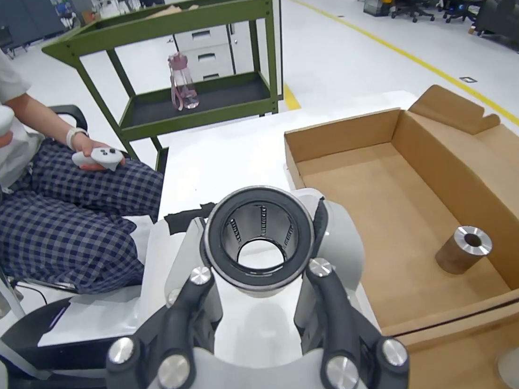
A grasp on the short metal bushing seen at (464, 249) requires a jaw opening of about 4cm.
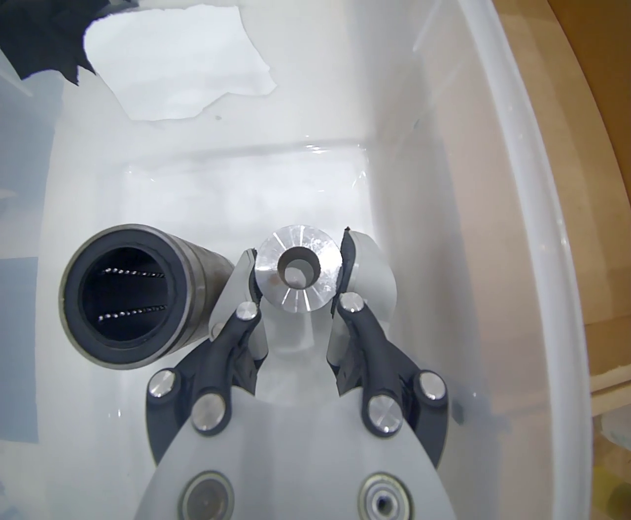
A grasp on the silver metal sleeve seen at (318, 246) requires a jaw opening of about 4cm.
